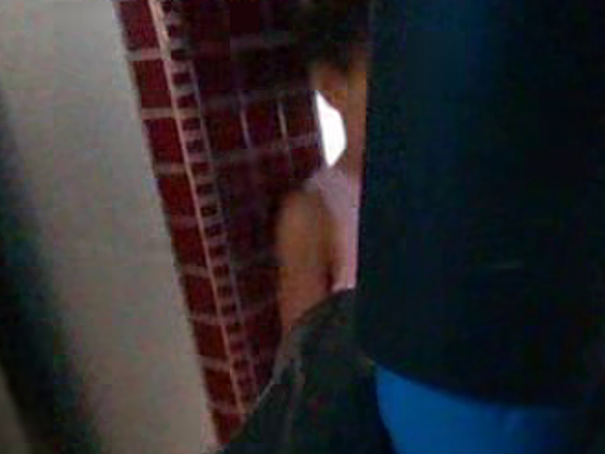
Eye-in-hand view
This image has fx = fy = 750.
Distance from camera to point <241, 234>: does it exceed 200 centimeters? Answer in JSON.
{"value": false}
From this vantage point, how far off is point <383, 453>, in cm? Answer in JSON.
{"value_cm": 6.3}
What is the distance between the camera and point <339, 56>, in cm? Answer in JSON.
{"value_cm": 77.2}
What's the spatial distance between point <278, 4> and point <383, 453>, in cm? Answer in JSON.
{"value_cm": 79.8}
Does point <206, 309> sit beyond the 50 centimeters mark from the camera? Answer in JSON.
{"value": true}
